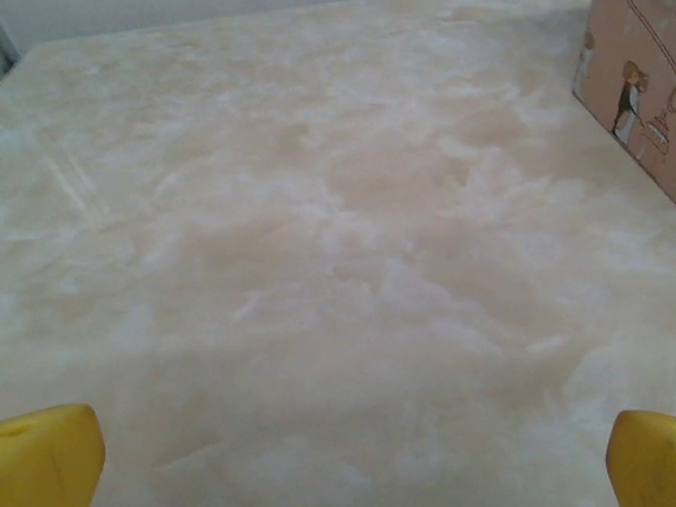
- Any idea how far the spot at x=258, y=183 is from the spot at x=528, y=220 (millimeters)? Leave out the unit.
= 137
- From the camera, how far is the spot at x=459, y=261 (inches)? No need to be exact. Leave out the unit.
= 8
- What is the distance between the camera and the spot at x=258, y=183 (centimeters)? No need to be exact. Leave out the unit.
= 27
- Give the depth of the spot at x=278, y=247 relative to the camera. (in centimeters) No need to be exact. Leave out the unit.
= 24
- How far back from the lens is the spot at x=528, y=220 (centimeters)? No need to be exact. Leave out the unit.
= 23
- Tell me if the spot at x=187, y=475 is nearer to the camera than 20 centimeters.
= Yes
